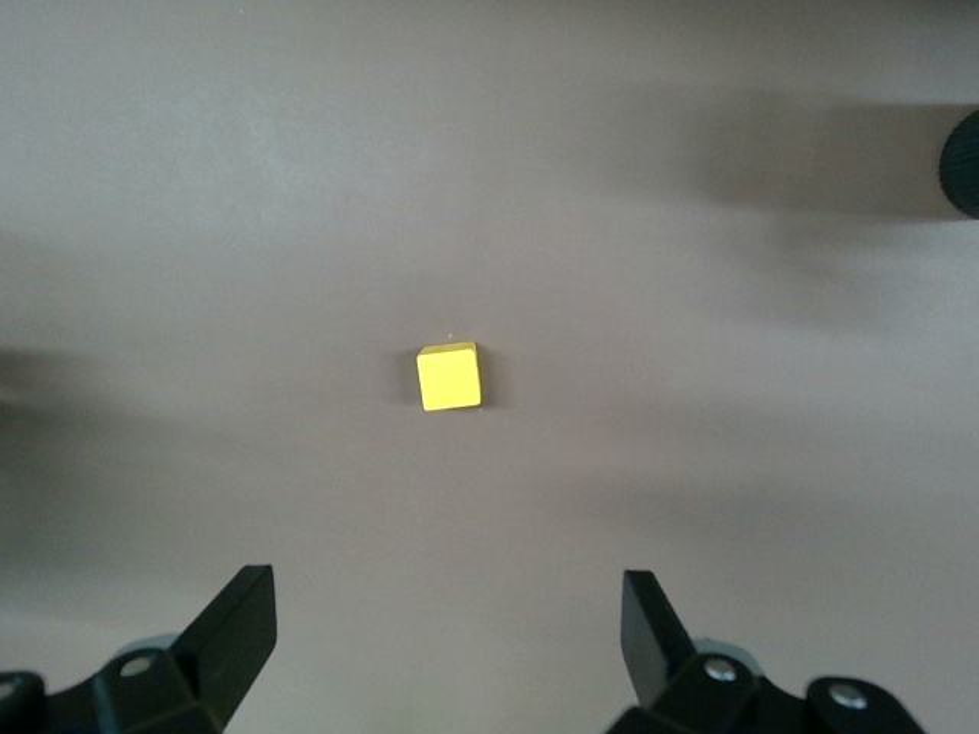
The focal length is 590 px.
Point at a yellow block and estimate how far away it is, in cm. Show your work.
Position in the image: (447, 366)
Edge pixels: (445, 344), (452, 406)
Size in pixels = sqrt((452 - 445)**2 + (406 - 344)**2) = 62 px
Physical size ~ 5.4 cm
Depth = focal length * physical size / size in pixels = 590 * 5.4 / 62 = 51.4 cm
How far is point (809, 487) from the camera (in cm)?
56.8
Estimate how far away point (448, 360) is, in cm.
50.4
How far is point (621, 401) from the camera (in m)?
0.557
